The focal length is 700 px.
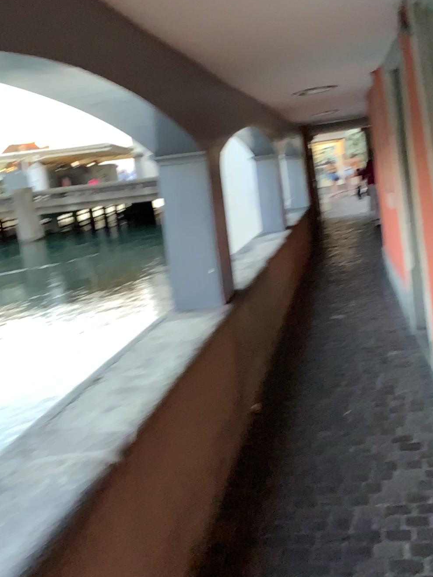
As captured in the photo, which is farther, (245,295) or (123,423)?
(245,295)

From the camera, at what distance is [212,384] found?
11.1ft

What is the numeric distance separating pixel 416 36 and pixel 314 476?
1.90 meters

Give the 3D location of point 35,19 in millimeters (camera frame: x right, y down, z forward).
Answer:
(-490, -726, 1878)

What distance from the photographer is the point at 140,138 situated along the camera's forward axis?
3282 mm

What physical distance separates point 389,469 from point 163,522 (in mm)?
1162

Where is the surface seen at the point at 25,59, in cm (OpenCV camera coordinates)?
(-50, -60, 182)

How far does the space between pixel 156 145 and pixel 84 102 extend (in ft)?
2.58

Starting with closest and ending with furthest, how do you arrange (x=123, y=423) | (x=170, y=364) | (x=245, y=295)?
(x=123, y=423)
(x=170, y=364)
(x=245, y=295)

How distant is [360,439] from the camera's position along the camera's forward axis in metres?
3.44

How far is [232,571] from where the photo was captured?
2523mm

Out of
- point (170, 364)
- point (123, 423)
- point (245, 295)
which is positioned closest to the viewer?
point (123, 423)

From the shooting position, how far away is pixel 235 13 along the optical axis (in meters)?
2.69

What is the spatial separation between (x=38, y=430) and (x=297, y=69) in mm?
2950

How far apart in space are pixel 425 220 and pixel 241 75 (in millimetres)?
1779

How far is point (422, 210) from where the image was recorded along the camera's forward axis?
10.2 feet

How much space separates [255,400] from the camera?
13.8ft

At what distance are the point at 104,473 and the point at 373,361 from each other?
2977mm

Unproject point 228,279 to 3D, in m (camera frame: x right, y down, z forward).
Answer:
(0.08, -0.06, 4.45)

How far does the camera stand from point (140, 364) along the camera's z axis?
290 cm

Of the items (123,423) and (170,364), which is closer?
(123,423)

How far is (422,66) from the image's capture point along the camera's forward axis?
234 centimetres
